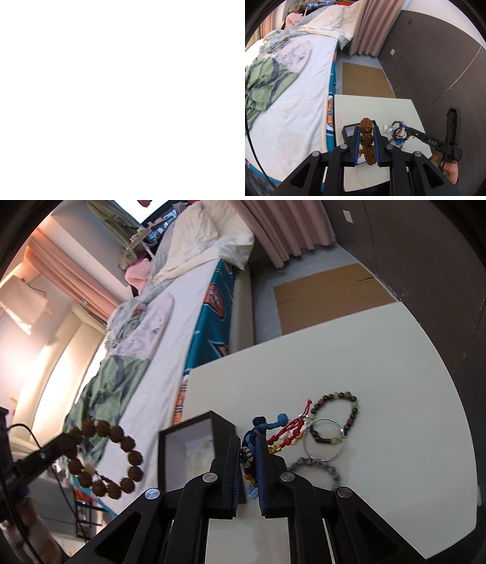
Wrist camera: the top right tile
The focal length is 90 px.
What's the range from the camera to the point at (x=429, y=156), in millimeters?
337 mm
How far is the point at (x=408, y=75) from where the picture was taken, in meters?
0.987 m
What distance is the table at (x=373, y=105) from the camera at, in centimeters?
40.7 cm
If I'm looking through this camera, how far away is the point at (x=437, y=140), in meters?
0.141 m
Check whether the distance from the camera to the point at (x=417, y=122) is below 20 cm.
No
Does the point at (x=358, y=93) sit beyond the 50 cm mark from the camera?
Yes
